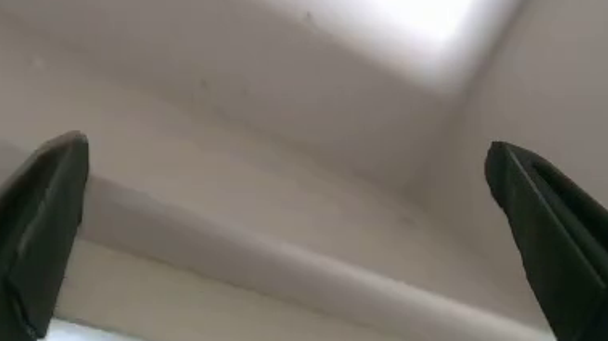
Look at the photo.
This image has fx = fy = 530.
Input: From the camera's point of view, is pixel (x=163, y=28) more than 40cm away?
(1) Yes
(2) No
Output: 2
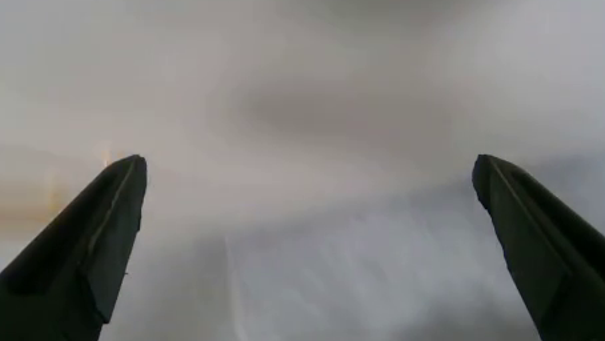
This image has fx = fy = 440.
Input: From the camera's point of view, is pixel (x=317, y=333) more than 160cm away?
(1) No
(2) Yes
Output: 1
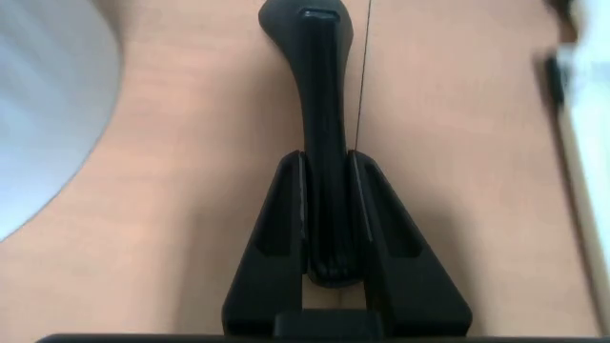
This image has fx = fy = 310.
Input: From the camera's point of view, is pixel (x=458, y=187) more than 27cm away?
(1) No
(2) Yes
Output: 1
